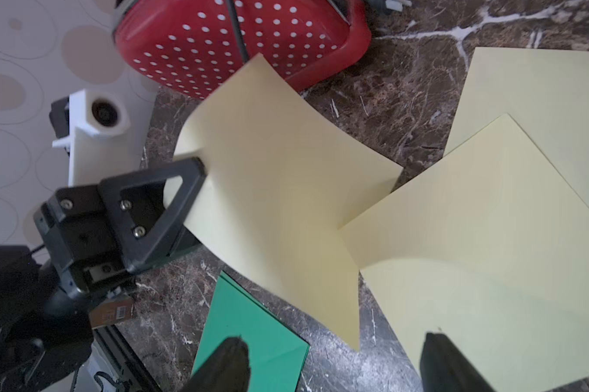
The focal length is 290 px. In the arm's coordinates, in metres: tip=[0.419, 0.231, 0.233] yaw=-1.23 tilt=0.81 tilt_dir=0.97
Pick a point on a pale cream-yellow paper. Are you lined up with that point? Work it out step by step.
Pale cream-yellow paper: pixel (244, 224)
Where the gripper would land, going straight down: (455, 274)
Offset right in the picture ≈ -0.100 m
Offset up in the picture ≈ 0.041 m
Picture right, in the arm's axes = (cos(yaw), sin(yaw)) = (cos(-1.23), sin(-1.23)) = (0.334, -0.942)
Picture up, in the arm's axes = (-sin(yaw), cos(yaw)) = (0.942, 0.334)
Move = offset right * picture right + offset up * picture up = -0.100 * (0.334, -0.942) + 0.041 * (0.942, 0.334) = (0.005, 0.108) m
Goal = tip + move = (0.419, 0.231) + (0.005, 0.108) = (0.424, 0.339) m
Distance to move = sqrt(0.005^2 + 0.108^2) = 0.108 m
Lined up (within 0.02 m)? 0.108 >= 0.02, so no
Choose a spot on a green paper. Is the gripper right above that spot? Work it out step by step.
Green paper: pixel (238, 316)
Where the gripper would land, going straight down: (455, 274)
Offset right in the picture ≈ -0.304 m
Offset up in the picture ≈ -0.078 m
Picture right, in the arm's axes = (cos(yaw), sin(yaw)) = (cos(-1.23), sin(-1.23)) = (0.334, -0.942)
Picture up, in the arm's axes = (-sin(yaw), cos(yaw)) = (0.942, 0.334)
Move = offset right * picture right + offset up * picture up = -0.304 * (0.334, -0.942) + (-0.078) * (0.942, 0.334) = (-0.175, 0.260) m
Goal = tip + move = (0.419, 0.231) + (-0.175, 0.260) = (0.244, 0.491) m
Distance to move = sqrt((-0.175)^2 + 0.260^2) = 0.313 m
Lined up (within 0.02 m)? 0.313 >= 0.02, so no
